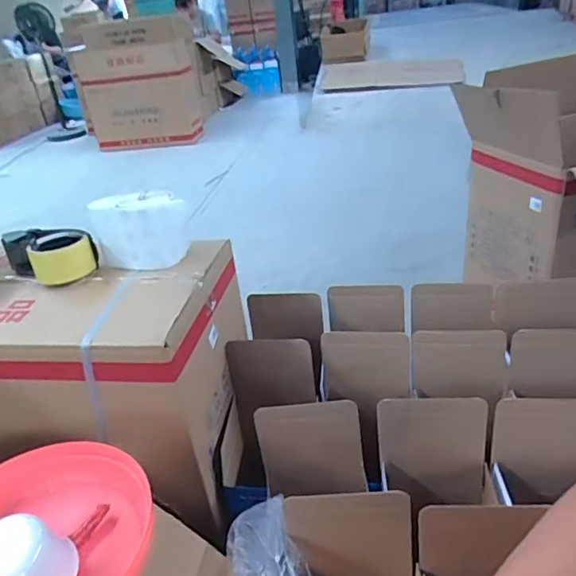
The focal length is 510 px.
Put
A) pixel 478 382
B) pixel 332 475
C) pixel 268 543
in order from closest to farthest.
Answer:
pixel 268 543 → pixel 332 475 → pixel 478 382

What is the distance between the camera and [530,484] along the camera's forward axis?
68.5 centimetres

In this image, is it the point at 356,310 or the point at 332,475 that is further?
the point at 356,310

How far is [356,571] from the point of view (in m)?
0.60

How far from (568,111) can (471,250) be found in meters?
0.39

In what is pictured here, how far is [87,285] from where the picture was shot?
0.76 meters

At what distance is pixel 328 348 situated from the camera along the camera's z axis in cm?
80.6

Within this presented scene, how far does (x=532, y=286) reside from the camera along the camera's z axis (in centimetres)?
88.2

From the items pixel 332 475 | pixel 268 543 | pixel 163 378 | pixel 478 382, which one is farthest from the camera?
pixel 478 382

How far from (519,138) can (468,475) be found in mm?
782

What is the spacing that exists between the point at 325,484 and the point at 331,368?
181mm

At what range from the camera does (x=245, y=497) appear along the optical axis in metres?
0.75

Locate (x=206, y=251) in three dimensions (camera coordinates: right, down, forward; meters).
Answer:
(-0.128, -0.057, 0.808)

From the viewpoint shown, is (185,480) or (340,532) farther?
(185,480)

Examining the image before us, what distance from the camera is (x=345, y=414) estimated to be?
664mm

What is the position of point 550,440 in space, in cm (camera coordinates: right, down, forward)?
(32.9, 19.1, 64.6)

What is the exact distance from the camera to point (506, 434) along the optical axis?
0.66 metres

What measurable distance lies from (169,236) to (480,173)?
0.80m

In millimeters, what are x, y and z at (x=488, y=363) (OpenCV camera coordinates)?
(308, 116, 788)

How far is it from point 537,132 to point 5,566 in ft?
3.98

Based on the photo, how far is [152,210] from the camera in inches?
29.28

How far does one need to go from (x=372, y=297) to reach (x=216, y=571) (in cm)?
49.7

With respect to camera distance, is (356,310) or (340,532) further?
(356,310)
